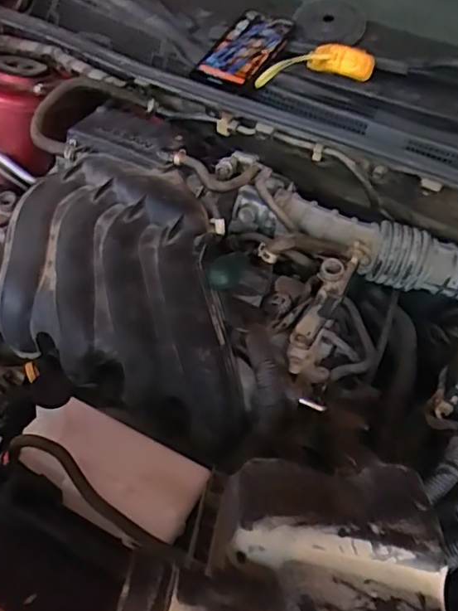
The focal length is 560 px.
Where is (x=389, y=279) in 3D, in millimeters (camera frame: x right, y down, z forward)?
(209, -33, 750)

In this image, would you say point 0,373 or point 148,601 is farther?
point 0,373

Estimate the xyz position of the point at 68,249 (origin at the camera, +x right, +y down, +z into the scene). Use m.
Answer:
(-0.186, -0.065, 0.635)

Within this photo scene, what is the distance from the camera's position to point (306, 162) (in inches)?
31.70

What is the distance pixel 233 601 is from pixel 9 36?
86.6 centimetres

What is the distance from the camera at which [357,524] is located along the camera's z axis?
358mm

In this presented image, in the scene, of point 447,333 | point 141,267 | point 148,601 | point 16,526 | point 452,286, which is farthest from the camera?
point 447,333

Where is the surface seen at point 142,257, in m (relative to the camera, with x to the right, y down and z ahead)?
(-0.099, -0.054, 0.626)

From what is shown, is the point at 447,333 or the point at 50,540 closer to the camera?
the point at 50,540

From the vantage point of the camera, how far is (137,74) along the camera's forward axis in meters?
0.749

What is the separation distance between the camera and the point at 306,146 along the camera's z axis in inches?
29.64

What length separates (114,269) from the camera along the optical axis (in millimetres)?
615

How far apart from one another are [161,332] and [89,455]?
14.6 cm

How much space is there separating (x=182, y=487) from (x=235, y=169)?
1.400 feet

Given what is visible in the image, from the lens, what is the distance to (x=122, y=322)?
58.1 cm

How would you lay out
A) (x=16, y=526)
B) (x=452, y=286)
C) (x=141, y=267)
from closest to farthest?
(x=16, y=526) → (x=141, y=267) → (x=452, y=286)

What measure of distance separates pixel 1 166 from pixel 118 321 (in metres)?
0.429

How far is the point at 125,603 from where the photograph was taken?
0.977 feet

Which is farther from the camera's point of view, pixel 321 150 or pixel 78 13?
pixel 78 13

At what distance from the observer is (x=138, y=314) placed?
0.580 meters

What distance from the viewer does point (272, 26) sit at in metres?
0.776

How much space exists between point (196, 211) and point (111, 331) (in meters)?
0.177

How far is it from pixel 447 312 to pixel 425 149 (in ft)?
0.919
